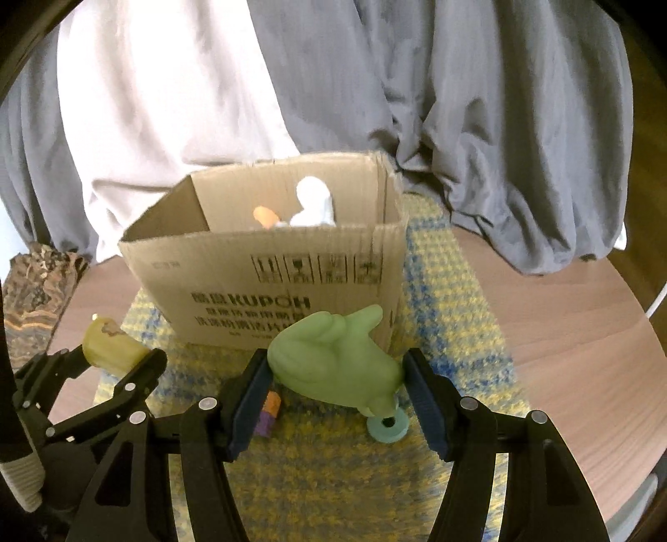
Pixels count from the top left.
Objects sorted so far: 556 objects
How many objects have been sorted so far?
So far, 556 objects have been sorted.

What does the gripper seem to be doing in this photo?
It seems to be picking up small objects, probably to put them into a container.

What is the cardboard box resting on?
The cardboard box is resting on a checked woven cloth on the table.

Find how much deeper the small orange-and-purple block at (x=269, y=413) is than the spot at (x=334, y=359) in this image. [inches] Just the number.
3.9

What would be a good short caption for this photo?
Gripper holding a green toy near a box

